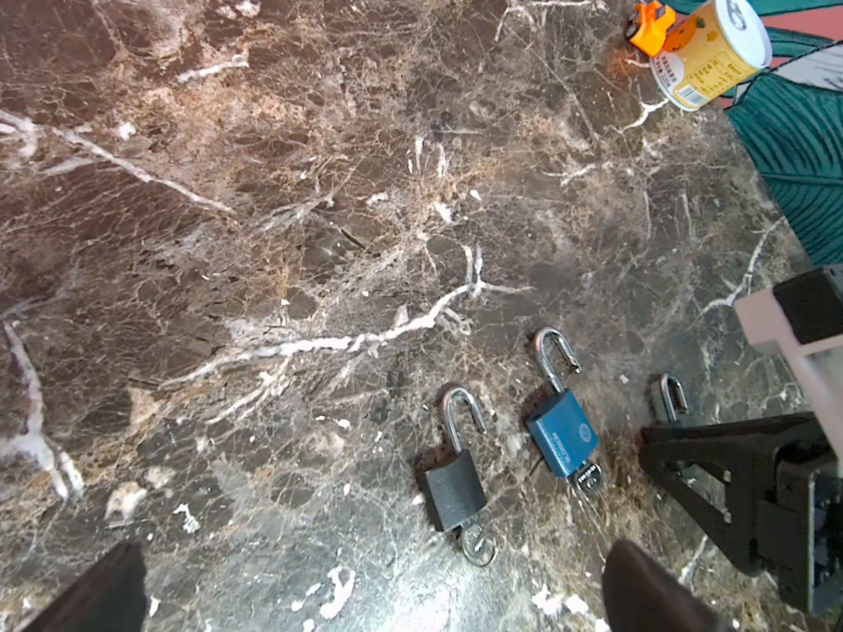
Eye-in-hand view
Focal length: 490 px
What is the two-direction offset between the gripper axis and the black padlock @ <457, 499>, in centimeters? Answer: Move the gripper 4.7 cm to the right and 11.1 cm down.
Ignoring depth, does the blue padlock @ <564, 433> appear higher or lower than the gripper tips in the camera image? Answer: The blue padlock @ <564, 433> is higher in the camera image.
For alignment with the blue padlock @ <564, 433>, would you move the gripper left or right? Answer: Right, I think.
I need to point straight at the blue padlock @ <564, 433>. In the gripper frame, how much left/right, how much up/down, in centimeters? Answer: The sideways and vertical offset from the gripper's axis to the blue padlock @ <564, 433> is 11.7 cm to the right and 10.9 cm down.
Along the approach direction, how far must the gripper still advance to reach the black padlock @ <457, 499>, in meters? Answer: Something like 0.114 m.
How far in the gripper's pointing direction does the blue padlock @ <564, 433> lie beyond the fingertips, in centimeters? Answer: Around 15.5 cm forward.
